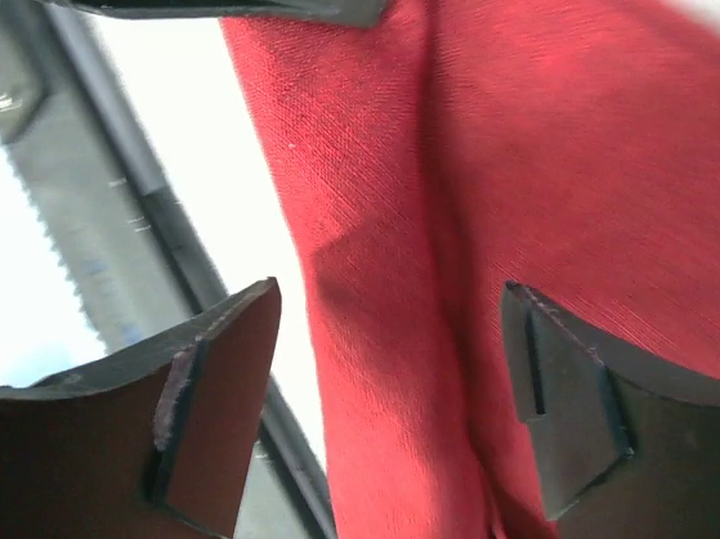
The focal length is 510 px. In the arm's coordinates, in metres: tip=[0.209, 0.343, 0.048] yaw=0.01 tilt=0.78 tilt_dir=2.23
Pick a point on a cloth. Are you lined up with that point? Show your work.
Cloth: pixel (536, 126)
Where the gripper would land, going straight down: (390, 296)
Error right in the image ≈ 0.030 m
Error up in the image ≈ 0.050 m
Image right, in the arm's axes = (cos(yaw), sin(yaw)) = (cos(0.01), sin(0.01)) = (1.000, 0.010)
Image up, in the arm's axes = (-sin(yaw), cos(yaw)) = (-0.010, 1.000)
Move = error right × image right + error up × image up = 0.030 × (1.000, 0.010) + 0.050 × (-0.010, 1.000) = (0.029, 0.050) m
Goal = tip + move = (0.209, 0.343) + (0.029, 0.050) = (0.238, 0.393) m
Distance to move = √(0.029² + 0.050²) = 0.058 m
Lined up (within 0.02 m)? 0.058 ≥ 0.02, so no
